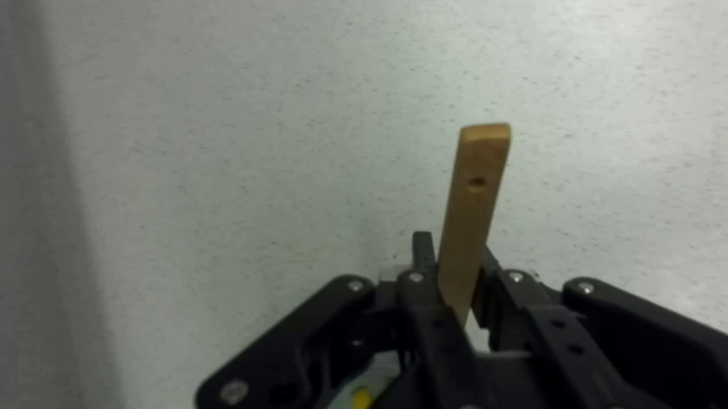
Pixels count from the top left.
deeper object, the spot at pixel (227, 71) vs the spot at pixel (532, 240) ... spot at pixel (227, 71)
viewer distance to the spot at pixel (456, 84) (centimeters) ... 28.6
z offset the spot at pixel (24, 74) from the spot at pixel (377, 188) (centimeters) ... 8.4
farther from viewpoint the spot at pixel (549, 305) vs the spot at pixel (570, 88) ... spot at pixel (570, 88)
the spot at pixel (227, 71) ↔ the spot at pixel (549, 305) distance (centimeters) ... 30.8
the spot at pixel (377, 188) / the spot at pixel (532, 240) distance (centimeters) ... 11.2
